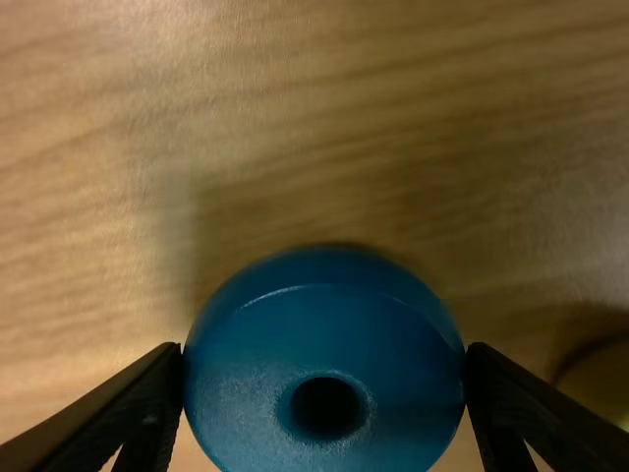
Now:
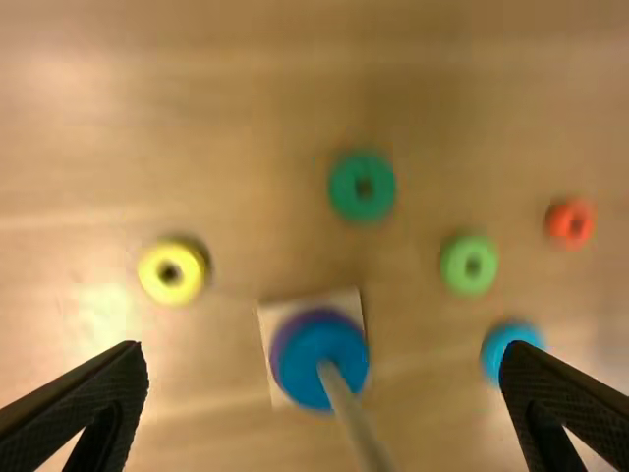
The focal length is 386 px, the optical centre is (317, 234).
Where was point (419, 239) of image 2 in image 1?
out of view
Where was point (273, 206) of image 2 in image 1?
out of view
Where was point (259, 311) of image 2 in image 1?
out of view
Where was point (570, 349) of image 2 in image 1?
out of view
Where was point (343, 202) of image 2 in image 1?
out of view
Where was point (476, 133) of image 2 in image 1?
out of view
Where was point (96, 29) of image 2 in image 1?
out of view
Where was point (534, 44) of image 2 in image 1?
out of view
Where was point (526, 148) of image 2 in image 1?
out of view
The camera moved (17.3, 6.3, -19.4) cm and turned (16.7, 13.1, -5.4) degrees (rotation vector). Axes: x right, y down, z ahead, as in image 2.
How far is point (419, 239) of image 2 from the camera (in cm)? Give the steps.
In image 1: out of view, so can't triangulate
Depth: about 34.5 cm
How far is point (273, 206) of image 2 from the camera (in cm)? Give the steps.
In image 1: out of view, so can't triangulate
Depth: about 31.6 cm
